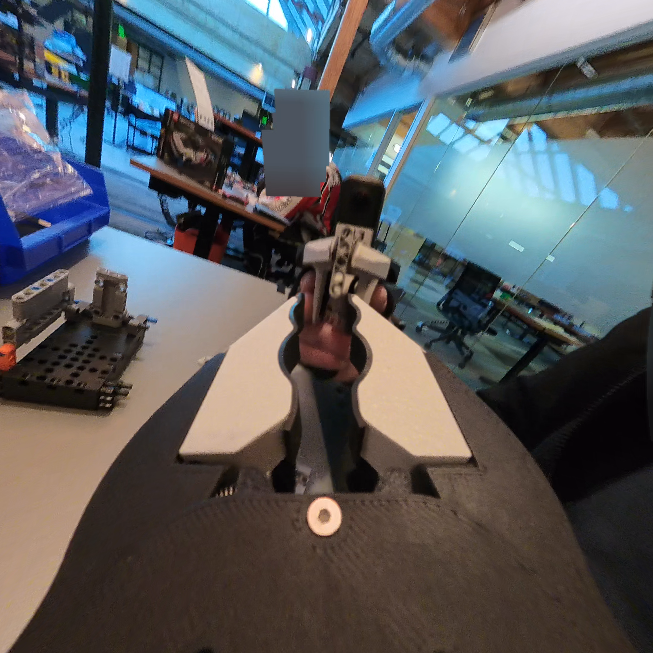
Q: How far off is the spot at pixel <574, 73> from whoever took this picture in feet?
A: ~7.4 feet.
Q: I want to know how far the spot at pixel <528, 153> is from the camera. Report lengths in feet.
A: ~6.8 feet.
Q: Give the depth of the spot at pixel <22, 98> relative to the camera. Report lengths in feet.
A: ~1.2 feet.
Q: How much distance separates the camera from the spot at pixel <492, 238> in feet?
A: ~7.1 feet.
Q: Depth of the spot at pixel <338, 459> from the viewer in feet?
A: ~0.9 feet.
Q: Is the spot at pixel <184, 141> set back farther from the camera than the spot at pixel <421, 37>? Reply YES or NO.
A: NO.
